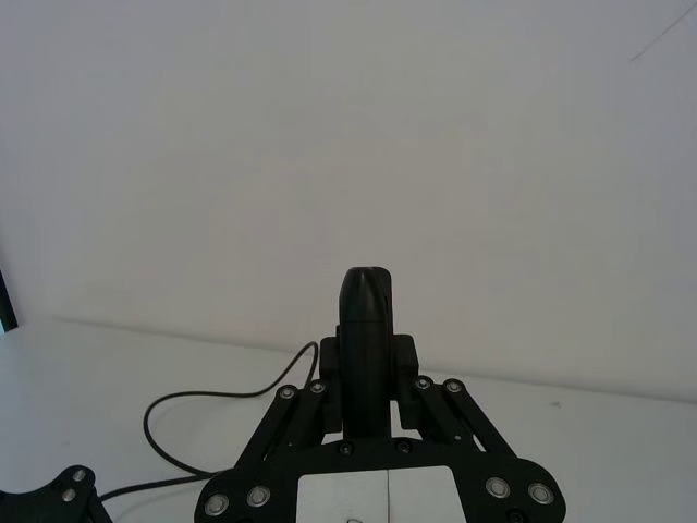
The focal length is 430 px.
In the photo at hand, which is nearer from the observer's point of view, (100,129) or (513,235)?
(513,235)

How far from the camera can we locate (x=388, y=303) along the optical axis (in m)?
0.161

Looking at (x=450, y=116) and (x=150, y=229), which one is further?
(x=150, y=229)

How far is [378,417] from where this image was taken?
0.154m

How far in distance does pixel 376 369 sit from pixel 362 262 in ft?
1.359

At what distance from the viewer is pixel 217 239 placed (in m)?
0.604

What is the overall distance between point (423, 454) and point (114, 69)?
2.028 ft

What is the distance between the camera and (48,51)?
1.827ft

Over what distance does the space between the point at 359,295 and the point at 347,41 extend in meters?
0.411

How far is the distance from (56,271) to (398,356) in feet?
2.390

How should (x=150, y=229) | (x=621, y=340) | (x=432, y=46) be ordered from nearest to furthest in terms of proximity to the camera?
(x=432, y=46), (x=621, y=340), (x=150, y=229)

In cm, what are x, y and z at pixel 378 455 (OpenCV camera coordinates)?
(0.7, 5.1, 11.3)

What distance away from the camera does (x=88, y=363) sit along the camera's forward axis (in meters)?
0.597

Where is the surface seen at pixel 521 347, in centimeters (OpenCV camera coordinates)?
(22.4, 11.2, 56.0)

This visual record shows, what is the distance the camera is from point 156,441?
46.6 centimetres

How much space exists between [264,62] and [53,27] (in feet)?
0.945

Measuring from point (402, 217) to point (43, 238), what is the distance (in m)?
0.569

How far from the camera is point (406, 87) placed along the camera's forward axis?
480 mm

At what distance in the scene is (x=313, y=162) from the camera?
534 millimetres

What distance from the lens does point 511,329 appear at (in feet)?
1.821

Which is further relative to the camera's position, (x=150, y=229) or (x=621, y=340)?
(x=150, y=229)

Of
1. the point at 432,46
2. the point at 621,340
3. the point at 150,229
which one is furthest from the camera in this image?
the point at 150,229

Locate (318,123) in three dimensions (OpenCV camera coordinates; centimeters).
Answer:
(-3.8, -16.6, 51.5)
